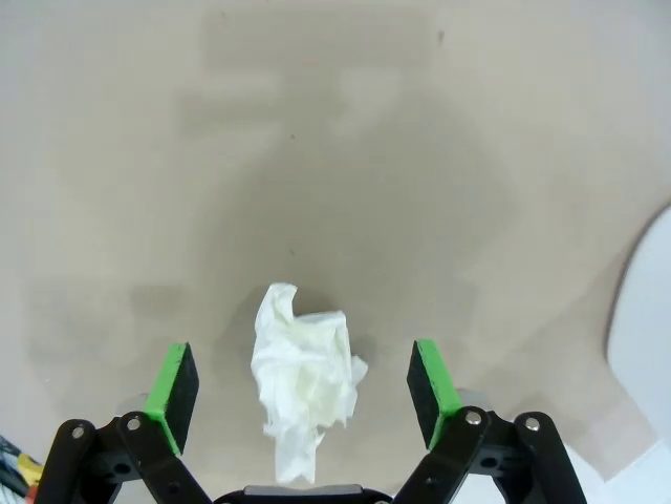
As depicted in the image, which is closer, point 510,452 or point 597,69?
point 510,452

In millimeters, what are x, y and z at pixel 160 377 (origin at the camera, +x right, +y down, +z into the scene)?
(-56, 37, 110)

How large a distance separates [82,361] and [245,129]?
149 millimetres

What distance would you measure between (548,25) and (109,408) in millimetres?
288

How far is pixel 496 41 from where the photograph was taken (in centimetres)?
11.6

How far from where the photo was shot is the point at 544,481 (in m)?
0.069

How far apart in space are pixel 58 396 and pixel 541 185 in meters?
0.282

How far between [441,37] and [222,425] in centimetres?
21.1

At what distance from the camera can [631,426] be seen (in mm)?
247

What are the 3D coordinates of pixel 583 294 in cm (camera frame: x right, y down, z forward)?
(12.9, 1.7, 17.0)

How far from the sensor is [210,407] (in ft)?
0.606

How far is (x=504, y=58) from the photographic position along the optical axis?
0.389ft

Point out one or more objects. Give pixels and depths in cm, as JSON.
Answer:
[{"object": "crumpled paper", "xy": [301, 378], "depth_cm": 13.7}]

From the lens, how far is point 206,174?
0.132 meters

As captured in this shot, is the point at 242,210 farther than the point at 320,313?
No

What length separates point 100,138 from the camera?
12.1cm

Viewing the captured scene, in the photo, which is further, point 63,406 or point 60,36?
point 63,406

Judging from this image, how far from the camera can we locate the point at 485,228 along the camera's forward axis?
0.489 feet
